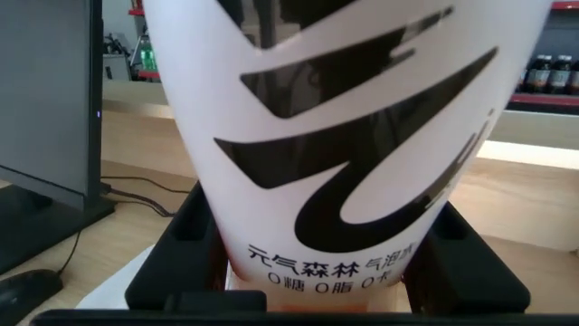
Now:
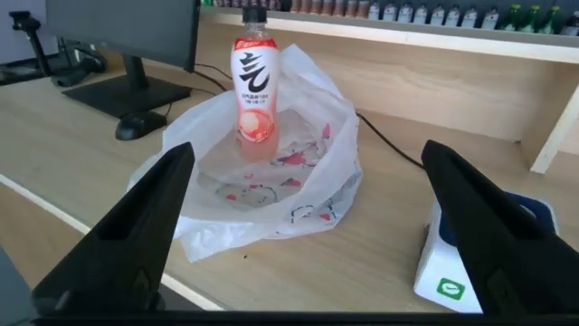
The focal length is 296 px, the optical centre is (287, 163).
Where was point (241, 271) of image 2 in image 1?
out of view
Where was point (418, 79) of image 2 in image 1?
hidden
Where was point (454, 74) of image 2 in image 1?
[486, 173]
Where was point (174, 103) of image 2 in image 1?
[86, 230]
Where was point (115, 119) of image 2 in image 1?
out of view
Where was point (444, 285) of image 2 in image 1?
out of view
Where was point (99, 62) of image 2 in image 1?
out of view
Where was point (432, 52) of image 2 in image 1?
hidden
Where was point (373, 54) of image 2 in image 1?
hidden
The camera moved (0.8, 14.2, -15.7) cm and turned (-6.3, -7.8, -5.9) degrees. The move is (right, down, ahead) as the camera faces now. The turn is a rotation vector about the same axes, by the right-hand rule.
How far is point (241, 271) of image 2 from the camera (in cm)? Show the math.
In image 1: out of view, so can't triangulate
Depth ≈ 27.5 cm
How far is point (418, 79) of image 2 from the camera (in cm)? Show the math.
In image 1: hidden, so can't triangulate
Depth ≈ 49.1 cm
